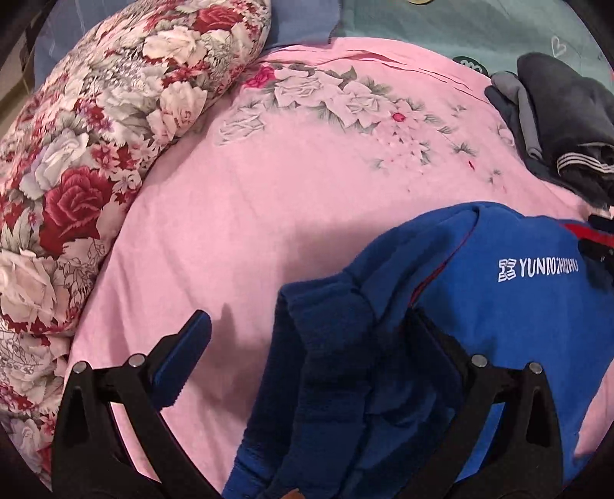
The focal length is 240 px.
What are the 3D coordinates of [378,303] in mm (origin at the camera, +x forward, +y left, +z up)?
(93, -30, -25)

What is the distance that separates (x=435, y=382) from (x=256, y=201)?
15.0cm

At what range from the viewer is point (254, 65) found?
0.287m

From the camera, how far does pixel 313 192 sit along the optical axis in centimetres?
16.2

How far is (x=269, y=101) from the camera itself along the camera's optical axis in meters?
0.233

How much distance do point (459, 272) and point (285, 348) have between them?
96 mm

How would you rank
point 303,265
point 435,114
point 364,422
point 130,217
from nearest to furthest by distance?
point 364,422
point 303,265
point 130,217
point 435,114

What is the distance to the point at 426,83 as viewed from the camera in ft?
0.784

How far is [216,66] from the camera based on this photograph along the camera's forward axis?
0.202 m

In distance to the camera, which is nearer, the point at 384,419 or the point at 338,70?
the point at 384,419

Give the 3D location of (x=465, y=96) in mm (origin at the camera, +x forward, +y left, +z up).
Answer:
(228, -224, 209)

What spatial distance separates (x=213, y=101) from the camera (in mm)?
236

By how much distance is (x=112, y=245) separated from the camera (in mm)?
157

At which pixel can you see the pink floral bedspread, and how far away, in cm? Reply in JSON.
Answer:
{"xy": [307, 184], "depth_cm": 16.6}

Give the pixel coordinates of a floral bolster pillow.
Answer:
(96, 161)

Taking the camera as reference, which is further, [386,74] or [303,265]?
[386,74]

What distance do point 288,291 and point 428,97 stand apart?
0.939ft

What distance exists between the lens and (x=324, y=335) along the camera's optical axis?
0.087 m

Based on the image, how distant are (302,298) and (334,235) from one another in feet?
0.188
